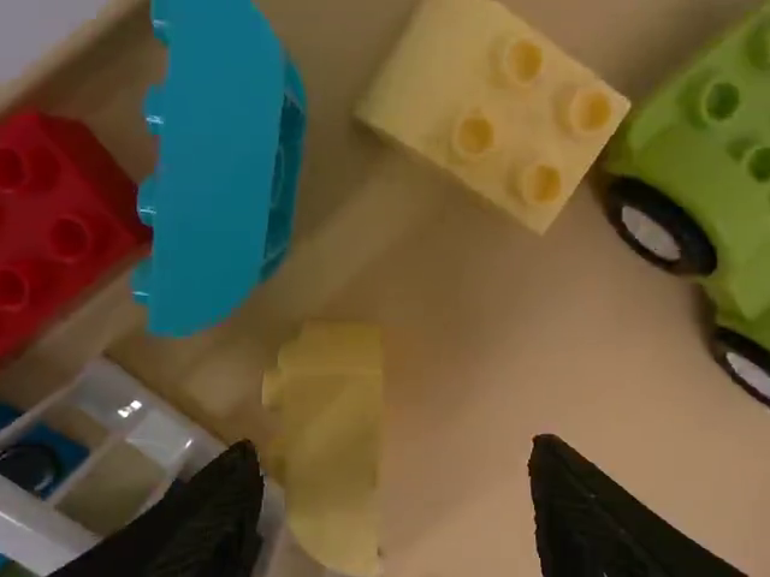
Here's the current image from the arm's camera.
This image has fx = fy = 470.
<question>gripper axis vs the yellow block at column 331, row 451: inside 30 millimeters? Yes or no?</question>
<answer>yes</answer>
